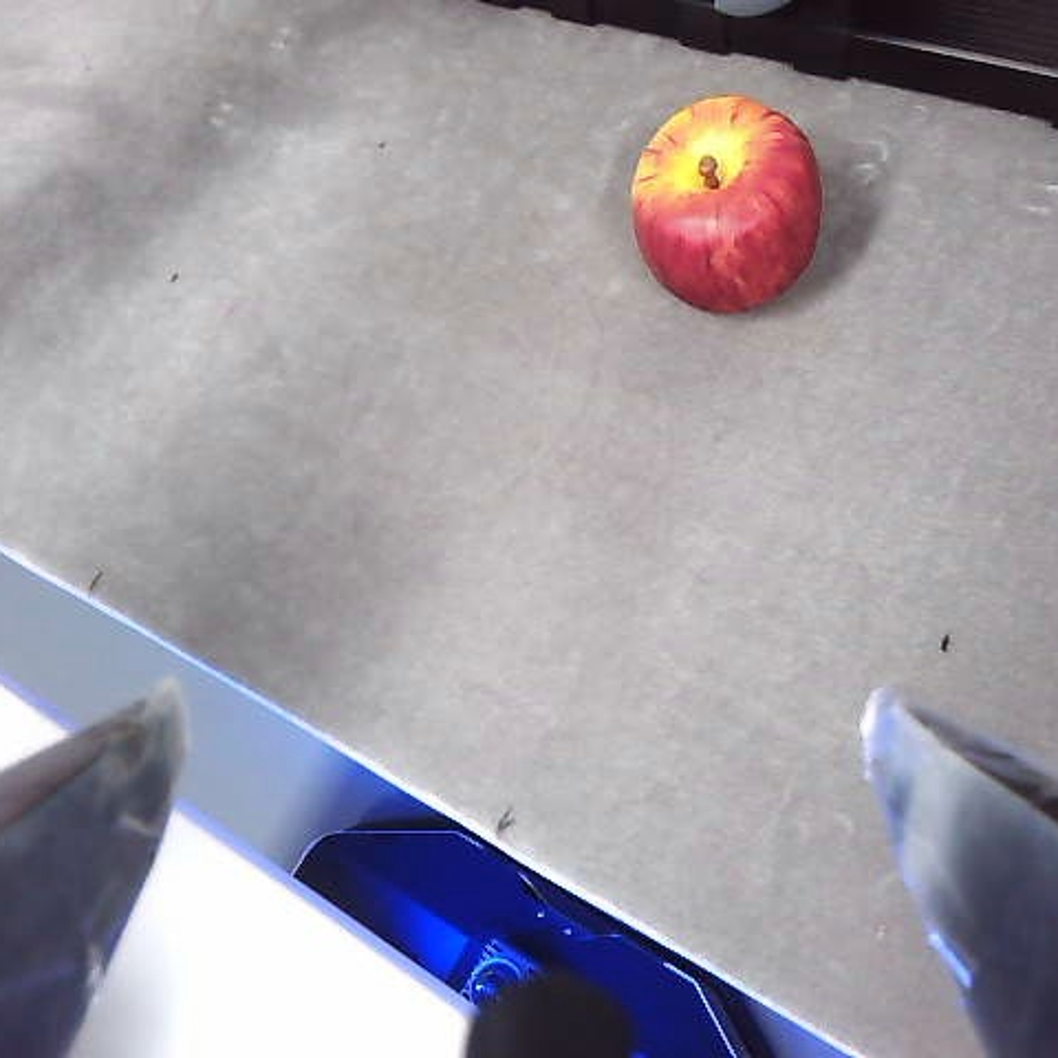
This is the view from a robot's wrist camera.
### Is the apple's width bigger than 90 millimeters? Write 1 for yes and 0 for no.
0

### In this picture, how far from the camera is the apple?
Estimated at 347 millimeters.

